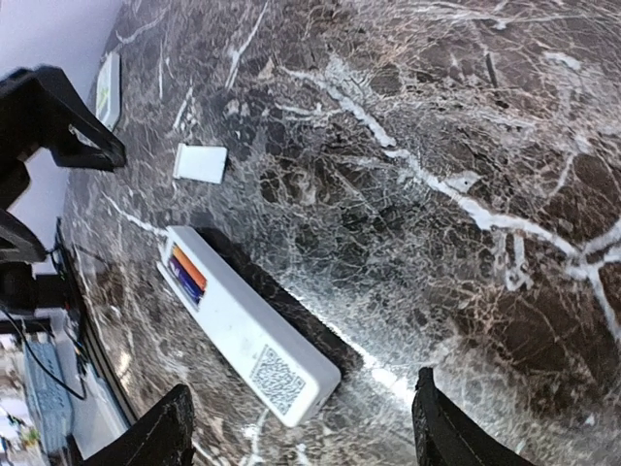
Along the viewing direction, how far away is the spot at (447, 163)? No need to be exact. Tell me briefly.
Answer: 123 mm or so.
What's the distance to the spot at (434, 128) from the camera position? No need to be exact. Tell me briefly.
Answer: Looks like 126 mm.
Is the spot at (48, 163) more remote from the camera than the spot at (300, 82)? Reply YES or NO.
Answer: YES
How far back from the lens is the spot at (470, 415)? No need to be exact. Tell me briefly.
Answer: Depth: 110 mm.
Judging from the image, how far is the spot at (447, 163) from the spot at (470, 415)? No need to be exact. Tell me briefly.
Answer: 103 mm
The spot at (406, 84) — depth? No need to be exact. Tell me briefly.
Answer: Around 134 mm.
